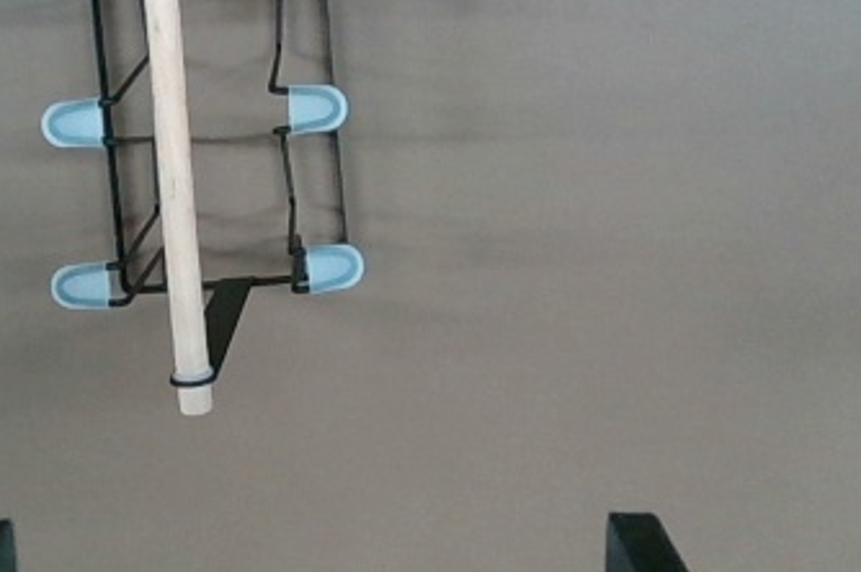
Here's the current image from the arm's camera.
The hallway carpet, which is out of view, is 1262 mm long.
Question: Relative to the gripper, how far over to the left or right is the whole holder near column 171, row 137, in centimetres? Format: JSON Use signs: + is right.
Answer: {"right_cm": -7.2}

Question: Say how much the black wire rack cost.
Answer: I can't tell from the photo how much the rack cost.

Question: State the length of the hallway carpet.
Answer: The hallway carpet is 1262 mm long.

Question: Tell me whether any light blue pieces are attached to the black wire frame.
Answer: Yes, light blue rounded pieces are attached to the wire frame.

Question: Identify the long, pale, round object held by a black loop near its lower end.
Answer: A wooden rod or dowel

